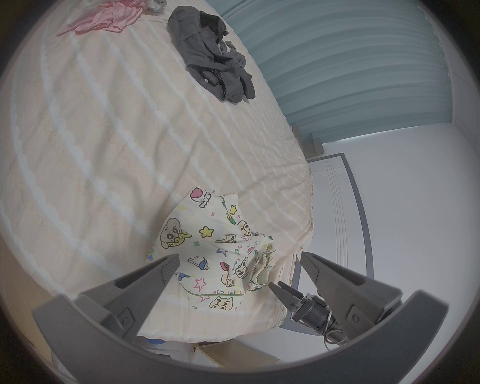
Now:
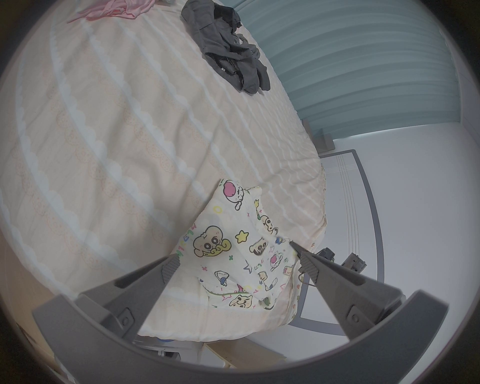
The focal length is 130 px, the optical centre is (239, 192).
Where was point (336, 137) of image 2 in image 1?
[325, 141]
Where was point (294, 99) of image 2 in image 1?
[283, 104]
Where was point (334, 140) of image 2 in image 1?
[323, 144]
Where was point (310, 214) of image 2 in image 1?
[295, 219]
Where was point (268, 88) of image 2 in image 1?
[252, 96]
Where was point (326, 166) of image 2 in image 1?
[314, 171]
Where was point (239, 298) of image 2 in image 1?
[219, 300]
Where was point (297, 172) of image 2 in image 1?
[283, 177]
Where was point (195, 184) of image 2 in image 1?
[174, 195]
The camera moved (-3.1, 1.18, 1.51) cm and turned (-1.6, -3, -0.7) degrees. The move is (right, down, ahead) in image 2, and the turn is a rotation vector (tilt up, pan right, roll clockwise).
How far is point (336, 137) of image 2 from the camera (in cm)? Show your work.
In image 1: (325, 141)
Lens distortion: too large to triangulate
Estimated depth ≈ 127.9 cm
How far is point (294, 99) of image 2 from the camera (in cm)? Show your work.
In image 1: (283, 104)
Lens distortion: too large to triangulate
Estimated depth ≈ 113.4 cm
